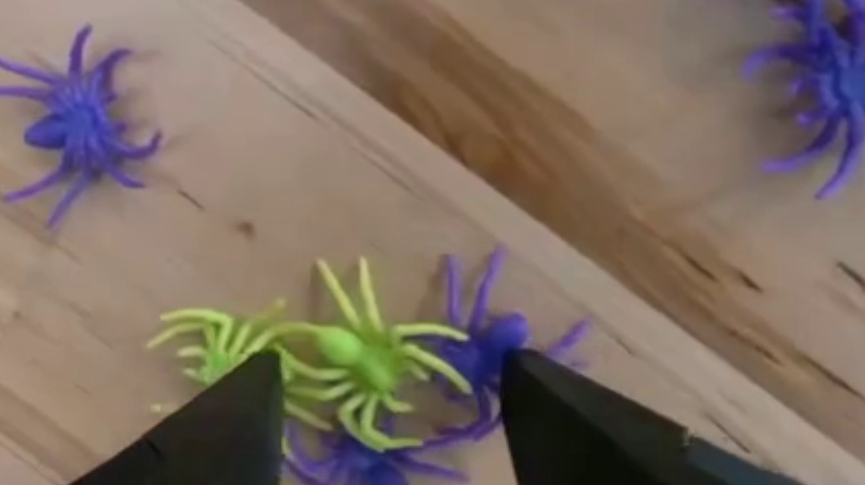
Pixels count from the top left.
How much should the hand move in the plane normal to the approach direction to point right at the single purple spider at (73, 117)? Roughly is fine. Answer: 0.06 metres to the left, then 0.04 metres up
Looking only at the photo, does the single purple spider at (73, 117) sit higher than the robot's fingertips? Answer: yes
